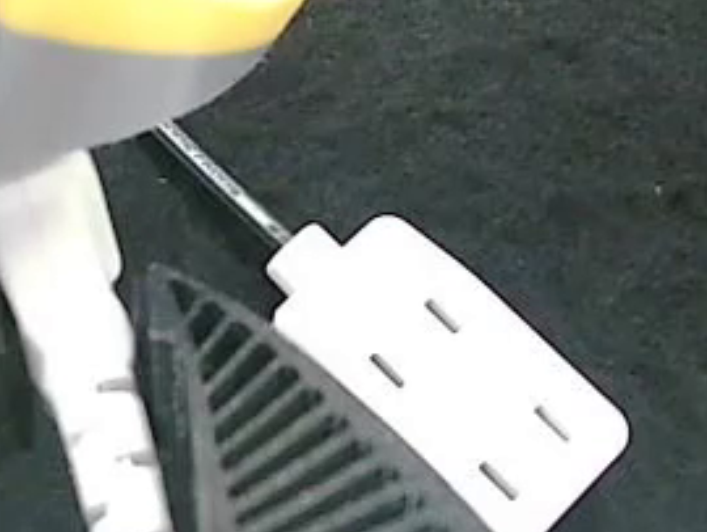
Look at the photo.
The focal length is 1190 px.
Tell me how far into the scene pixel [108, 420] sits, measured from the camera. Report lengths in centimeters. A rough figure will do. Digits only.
12

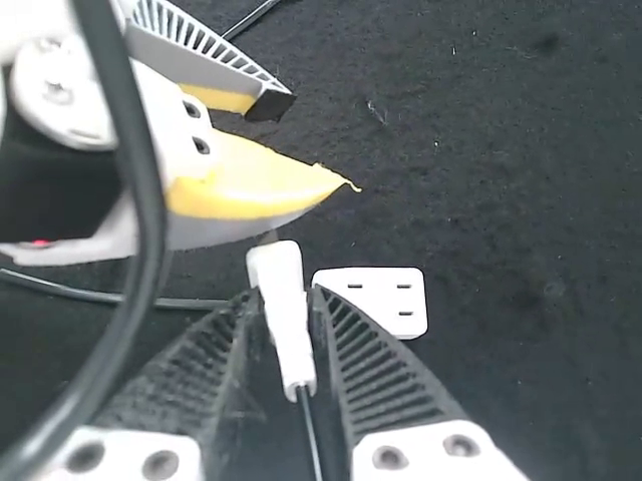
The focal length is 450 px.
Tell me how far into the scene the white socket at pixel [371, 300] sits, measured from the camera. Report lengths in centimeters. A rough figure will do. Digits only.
20

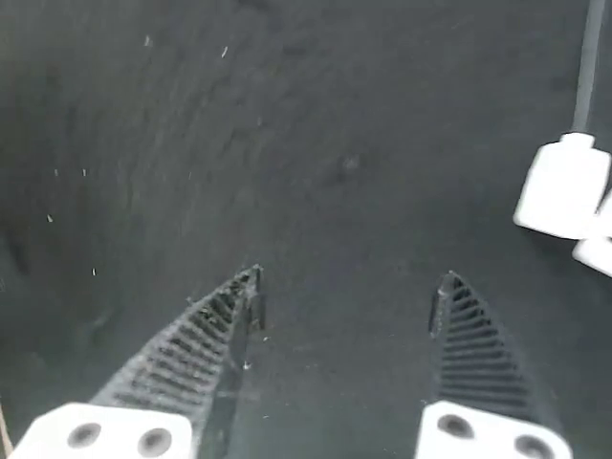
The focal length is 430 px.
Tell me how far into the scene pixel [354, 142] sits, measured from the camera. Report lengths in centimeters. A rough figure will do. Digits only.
25

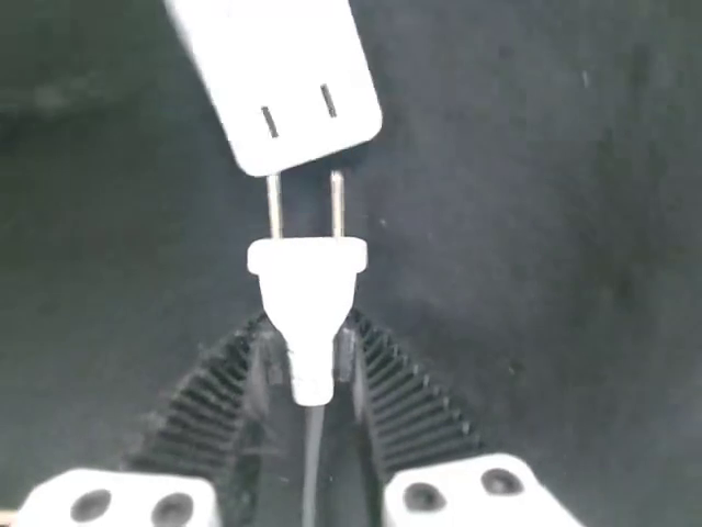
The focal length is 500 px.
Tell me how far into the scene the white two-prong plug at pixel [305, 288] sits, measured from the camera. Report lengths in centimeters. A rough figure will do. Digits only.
11

